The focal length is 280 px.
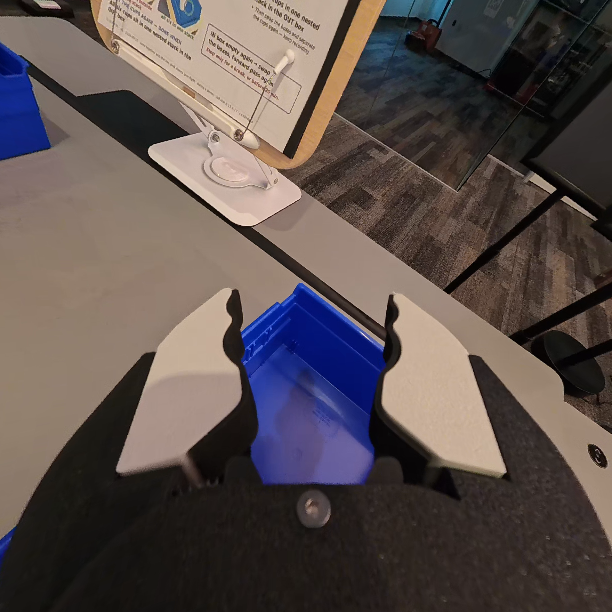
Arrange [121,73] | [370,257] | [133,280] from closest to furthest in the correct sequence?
[133,280], [370,257], [121,73]

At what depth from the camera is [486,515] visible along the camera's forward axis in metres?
0.049

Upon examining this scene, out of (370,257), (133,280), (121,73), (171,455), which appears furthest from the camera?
(121,73)

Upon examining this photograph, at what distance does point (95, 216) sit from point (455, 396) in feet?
1.509

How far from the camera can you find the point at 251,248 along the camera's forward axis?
0.424m

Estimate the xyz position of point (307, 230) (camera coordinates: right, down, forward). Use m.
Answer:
(0.003, -0.127, 0.480)

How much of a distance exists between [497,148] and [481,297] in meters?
2.740

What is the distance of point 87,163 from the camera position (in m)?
0.426

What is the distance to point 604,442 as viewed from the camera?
44.5 cm

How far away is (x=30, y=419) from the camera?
0.809ft

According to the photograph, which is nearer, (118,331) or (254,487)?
(254,487)

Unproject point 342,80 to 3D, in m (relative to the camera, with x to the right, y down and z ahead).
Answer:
(0.036, -0.218, 0.279)

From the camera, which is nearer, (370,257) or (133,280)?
(133,280)

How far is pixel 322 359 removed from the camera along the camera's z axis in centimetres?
31.9

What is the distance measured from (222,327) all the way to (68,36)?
0.863 m

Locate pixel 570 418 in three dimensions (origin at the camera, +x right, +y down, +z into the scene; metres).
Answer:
(0.444, 0.189, 0.448)

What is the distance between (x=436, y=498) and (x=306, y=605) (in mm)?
27

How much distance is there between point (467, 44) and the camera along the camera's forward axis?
4559mm

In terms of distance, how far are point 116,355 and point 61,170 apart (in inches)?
11.75

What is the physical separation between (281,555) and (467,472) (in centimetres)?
4.0

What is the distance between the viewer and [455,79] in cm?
467.3

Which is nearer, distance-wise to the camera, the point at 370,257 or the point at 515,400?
the point at 515,400

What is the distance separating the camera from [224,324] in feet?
0.329
